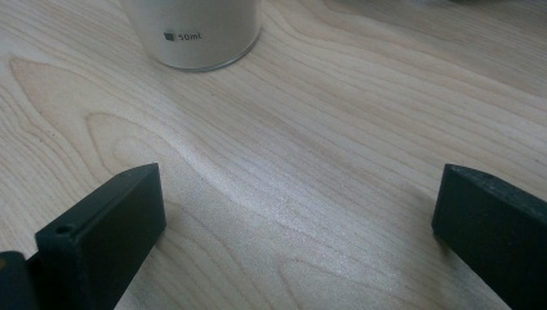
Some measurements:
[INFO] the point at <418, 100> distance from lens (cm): 12.5
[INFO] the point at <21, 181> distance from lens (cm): 10.9
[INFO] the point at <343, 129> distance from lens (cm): 11.8
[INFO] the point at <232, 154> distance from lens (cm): 11.4
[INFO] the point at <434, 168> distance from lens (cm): 11.0
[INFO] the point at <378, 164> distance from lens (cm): 11.1
